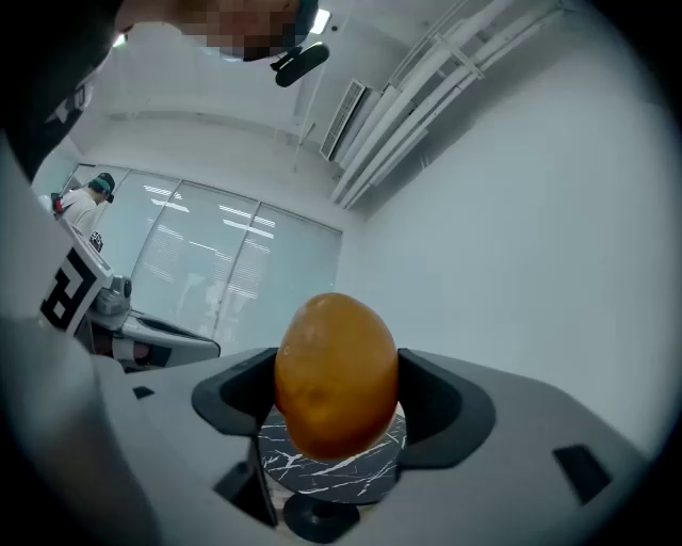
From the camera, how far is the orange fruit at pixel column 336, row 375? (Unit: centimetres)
7.0 centimetres
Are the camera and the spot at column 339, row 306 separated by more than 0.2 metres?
no
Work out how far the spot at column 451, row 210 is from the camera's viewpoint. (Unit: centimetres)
94.1 centimetres
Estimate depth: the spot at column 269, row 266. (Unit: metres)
1.610 metres
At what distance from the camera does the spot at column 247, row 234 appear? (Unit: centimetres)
158.7 centimetres
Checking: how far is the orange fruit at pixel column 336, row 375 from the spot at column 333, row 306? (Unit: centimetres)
3.9 centimetres
